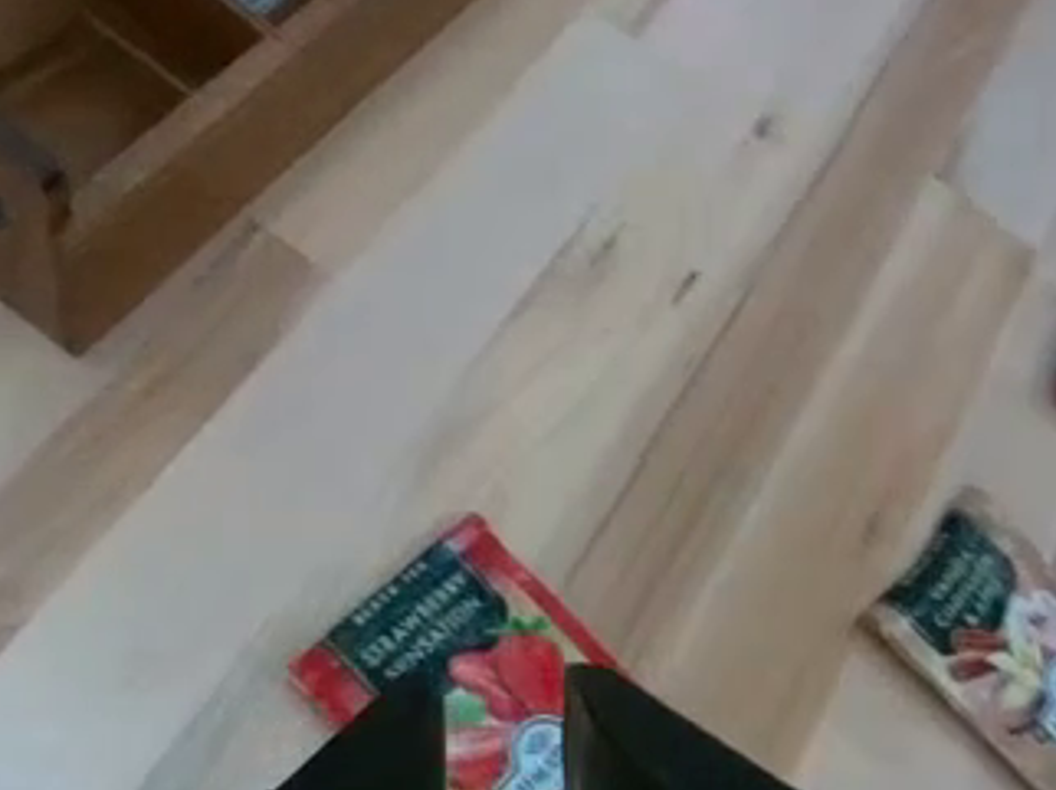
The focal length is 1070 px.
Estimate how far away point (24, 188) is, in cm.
22.2
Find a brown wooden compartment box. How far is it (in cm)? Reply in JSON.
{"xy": [67, 103], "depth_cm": 29.1}
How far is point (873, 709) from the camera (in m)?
0.286
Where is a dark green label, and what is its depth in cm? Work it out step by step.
Position in the image: (955, 588)
Endpoints: (918, 557), (1002, 620)
Size in the image = √((1002 - 918)² + (620 - 557)²) = 105 px
Actual size ≈ 2.9 cm
Depth = focal length · actual size / size in the image = 1070 · 2.9 / 105 = 29.6 cm
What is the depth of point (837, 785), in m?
0.275
